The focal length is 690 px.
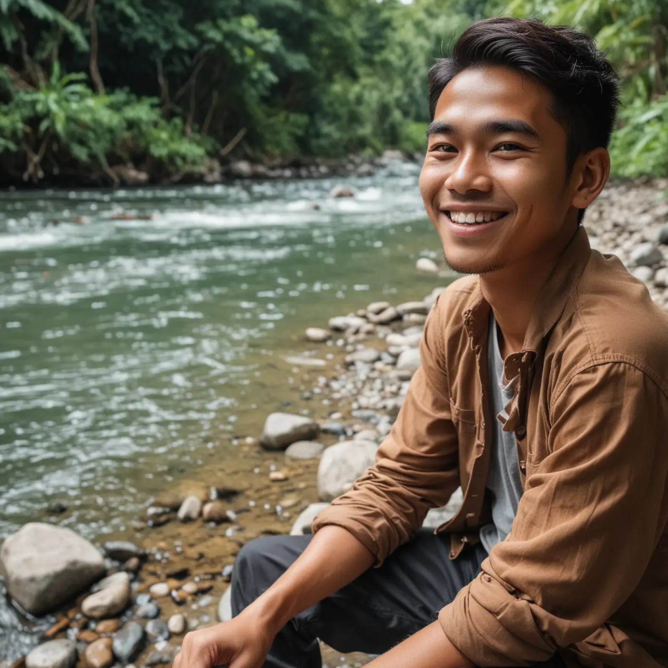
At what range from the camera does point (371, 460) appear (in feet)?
9.23

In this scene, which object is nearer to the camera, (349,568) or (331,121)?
(349,568)

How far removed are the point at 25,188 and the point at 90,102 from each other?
223 centimetres

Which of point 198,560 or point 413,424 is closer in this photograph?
point 413,424

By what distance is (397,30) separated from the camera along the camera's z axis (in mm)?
32368

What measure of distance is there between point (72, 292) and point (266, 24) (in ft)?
60.5

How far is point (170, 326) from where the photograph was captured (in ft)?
17.2

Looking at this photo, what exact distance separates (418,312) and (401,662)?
14.3 ft

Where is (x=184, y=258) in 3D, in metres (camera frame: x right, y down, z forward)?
(-1.68, -0.85, 7.77)

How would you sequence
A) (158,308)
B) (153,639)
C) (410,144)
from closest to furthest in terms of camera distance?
(153,639), (158,308), (410,144)

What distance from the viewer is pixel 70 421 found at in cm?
356

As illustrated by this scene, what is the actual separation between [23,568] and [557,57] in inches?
83.9

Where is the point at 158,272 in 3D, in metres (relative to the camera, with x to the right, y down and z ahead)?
(-1.77, -0.62, 7.01)

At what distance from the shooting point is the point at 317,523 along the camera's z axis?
1.44 metres

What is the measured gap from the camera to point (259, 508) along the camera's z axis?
9.07 ft

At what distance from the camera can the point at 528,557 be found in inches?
41.2

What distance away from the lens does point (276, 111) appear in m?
23.1

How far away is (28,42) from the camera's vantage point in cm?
1544

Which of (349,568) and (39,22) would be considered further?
(39,22)

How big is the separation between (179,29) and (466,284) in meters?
18.1

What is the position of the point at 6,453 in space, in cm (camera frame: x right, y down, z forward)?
(-151, 55, 321)

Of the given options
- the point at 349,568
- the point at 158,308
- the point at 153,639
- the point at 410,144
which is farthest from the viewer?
the point at 410,144

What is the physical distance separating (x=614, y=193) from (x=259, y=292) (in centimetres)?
672
